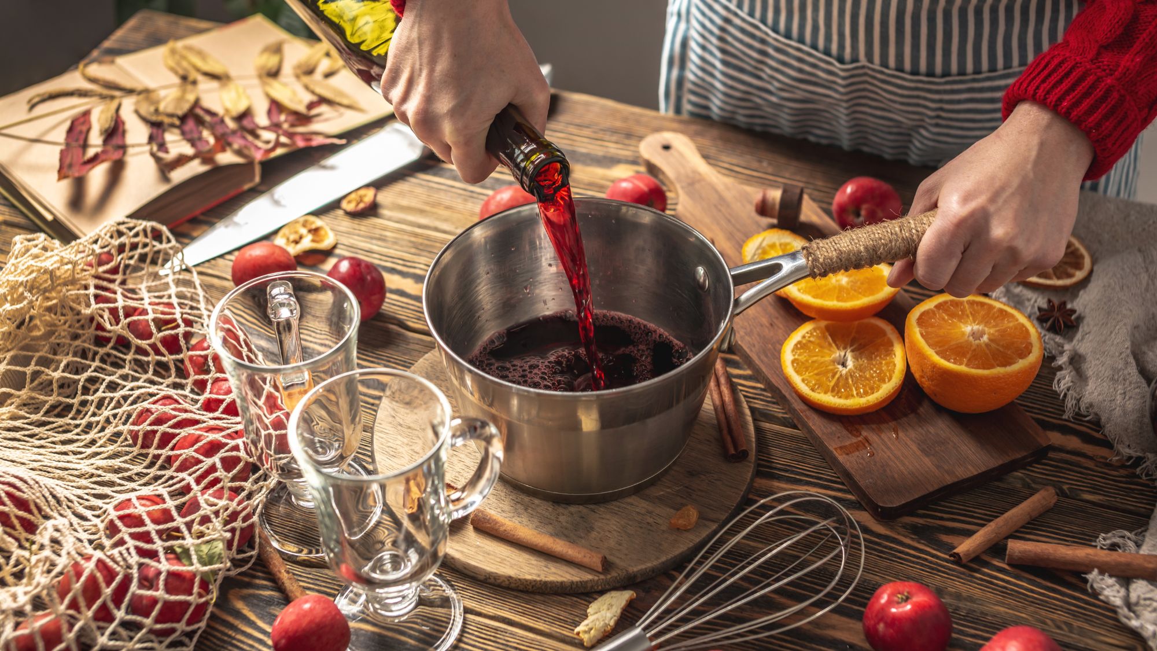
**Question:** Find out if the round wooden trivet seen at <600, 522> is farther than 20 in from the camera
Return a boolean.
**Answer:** True

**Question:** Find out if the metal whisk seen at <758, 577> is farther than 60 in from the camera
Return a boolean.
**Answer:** False

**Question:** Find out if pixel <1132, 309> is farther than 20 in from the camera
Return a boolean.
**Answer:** True

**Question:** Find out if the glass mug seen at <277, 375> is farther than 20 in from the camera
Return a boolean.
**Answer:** True

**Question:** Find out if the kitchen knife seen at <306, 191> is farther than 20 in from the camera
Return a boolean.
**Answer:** True

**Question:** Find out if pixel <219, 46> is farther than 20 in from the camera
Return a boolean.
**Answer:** True

